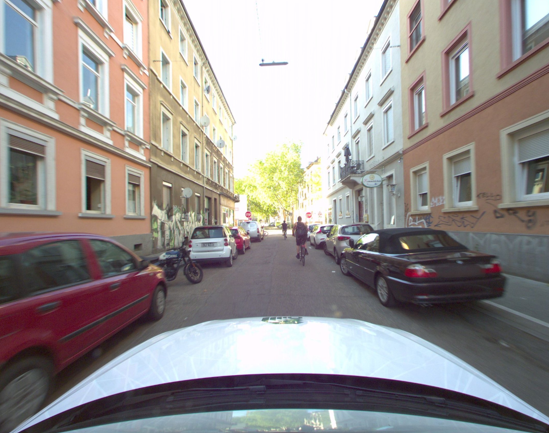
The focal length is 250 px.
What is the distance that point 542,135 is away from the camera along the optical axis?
5554 millimetres

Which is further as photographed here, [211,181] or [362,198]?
[211,181]

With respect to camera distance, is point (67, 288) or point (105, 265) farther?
point (105, 265)

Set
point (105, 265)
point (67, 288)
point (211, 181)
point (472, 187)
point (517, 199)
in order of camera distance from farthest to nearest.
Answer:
point (211, 181) > point (472, 187) > point (517, 199) > point (105, 265) > point (67, 288)

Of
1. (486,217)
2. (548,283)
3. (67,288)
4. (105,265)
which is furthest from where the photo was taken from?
(486,217)

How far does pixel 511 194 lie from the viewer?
621cm

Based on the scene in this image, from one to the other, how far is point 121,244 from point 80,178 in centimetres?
612

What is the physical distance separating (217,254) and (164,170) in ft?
23.2

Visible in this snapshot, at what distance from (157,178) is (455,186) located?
12.7m

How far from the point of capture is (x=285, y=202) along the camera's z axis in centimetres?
7177

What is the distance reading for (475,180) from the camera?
7217mm

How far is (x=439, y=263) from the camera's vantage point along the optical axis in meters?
3.73

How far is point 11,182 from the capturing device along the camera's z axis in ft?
19.3

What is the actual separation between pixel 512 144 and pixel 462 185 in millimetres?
2409

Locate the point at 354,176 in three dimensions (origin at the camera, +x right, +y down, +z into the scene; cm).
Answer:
(548, -271, 1698)

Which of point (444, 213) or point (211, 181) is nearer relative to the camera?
point (444, 213)

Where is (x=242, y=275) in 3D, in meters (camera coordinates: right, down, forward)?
(-0.91, 1.69, 7.25)

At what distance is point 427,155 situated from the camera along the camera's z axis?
958 cm

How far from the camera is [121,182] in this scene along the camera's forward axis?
9782 mm

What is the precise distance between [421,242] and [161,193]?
1209cm

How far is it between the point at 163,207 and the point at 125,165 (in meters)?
3.93

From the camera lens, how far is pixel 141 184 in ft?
36.8

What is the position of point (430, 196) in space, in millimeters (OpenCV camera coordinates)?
(5947, -722, 9378)
